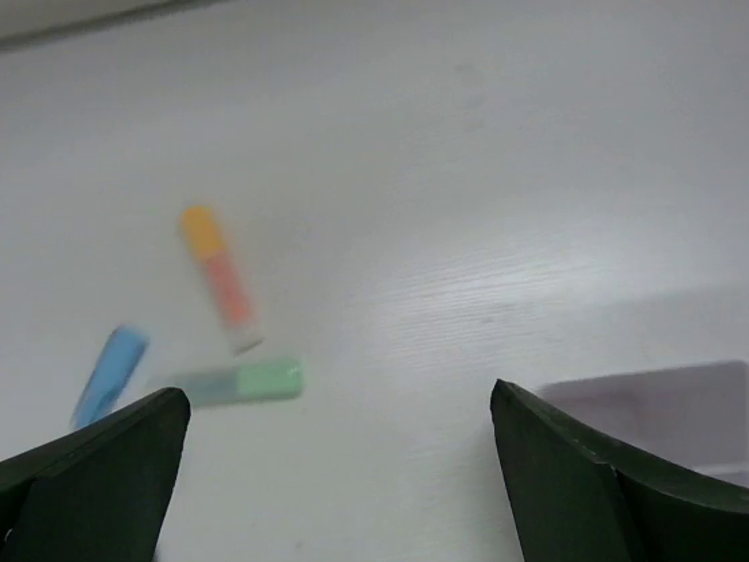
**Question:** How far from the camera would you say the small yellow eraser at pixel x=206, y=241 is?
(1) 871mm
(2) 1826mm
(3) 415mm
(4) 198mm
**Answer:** (3)

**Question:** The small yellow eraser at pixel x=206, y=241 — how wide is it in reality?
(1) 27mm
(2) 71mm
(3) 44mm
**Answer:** (1)

